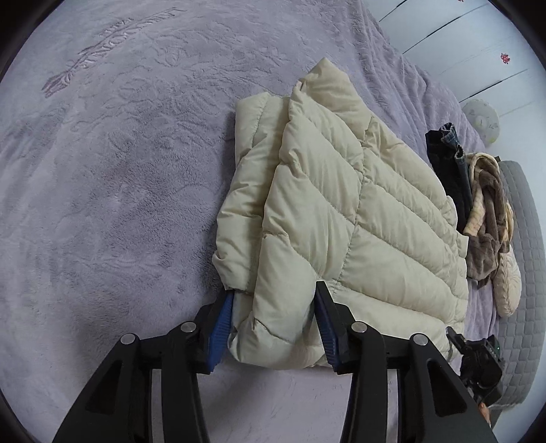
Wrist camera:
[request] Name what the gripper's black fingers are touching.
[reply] a cream puffer jacket
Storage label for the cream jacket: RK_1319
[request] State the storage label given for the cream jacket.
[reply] RK_1319
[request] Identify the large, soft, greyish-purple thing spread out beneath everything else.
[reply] a plush blanket or bedspread
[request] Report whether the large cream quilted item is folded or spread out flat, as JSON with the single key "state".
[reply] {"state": "folded"}
[request] In the actual world, the cream puffer jacket at <341, 221> is how far from the purple plush bedspread at <119, 170>? Report lengths in inches. Return JSON.
[reply] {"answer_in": 6.1}
